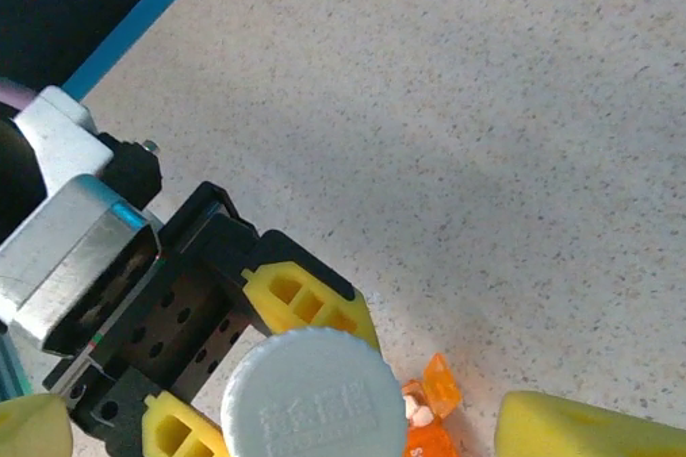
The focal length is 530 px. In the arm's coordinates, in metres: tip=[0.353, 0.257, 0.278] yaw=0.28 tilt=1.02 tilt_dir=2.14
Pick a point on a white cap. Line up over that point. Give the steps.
White cap: pixel (313, 410)
Going straight down, the gripper lands at: (334, 435)
Error right in the image ≈ -0.004 m
Error up in the image ≈ 0.005 m
Image right, in the arm's axes = (cos(yaw), sin(yaw)) = (cos(0.28), sin(0.28)) = (0.961, 0.276)
Image up, in the arm's axes = (-sin(yaw), cos(yaw)) = (-0.276, 0.961)
Move = error right · image right + error up · image up = -0.004 · (0.961, 0.276) + 0.005 · (-0.276, 0.961) = (-0.005, 0.004) m
New position = tip + move = (0.353, 0.257) + (-0.005, 0.004) = (0.348, 0.261) m
Length of the move = √((-0.005)² + 0.004²) = 0.006 m
Lined up to begin with (within 0.02 m)? 0.006 < 0.02, so yes
